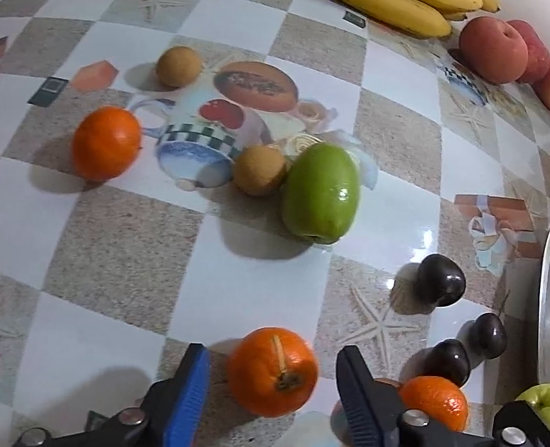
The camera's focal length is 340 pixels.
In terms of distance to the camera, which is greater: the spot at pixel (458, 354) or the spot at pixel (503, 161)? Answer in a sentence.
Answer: Given the spot at pixel (458, 354) and the spot at pixel (503, 161), the farther one from the lens is the spot at pixel (503, 161).
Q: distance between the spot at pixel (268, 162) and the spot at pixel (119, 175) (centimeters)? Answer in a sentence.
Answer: The distance of the spot at pixel (268, 162) from the spot at pixel (119, 175) is about 7.7 cm.
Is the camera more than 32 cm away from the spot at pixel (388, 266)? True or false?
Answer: false
